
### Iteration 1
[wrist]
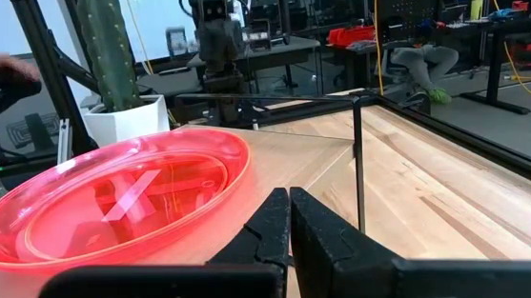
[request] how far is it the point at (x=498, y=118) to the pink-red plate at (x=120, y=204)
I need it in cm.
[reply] 343.1 cm
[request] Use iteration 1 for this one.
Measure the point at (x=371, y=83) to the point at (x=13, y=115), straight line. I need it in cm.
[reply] 307.6 cm

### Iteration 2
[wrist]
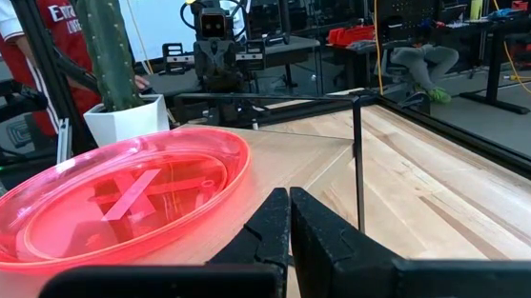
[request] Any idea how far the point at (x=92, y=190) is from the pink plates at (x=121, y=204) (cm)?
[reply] 3.4 cm
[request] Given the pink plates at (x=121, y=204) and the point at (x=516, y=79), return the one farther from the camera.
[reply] The point at (x=516, y=79)
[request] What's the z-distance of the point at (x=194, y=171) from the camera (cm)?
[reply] 22.3 cm
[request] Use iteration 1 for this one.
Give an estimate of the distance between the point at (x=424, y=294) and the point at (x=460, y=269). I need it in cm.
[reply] 0.5 cm
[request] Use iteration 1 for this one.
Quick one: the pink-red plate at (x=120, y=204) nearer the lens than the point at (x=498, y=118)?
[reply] Yes
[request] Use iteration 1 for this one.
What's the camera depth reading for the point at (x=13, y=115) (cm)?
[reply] 188.5 cm
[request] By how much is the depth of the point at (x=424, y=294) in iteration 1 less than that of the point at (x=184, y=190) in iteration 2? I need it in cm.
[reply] 16.5 cm
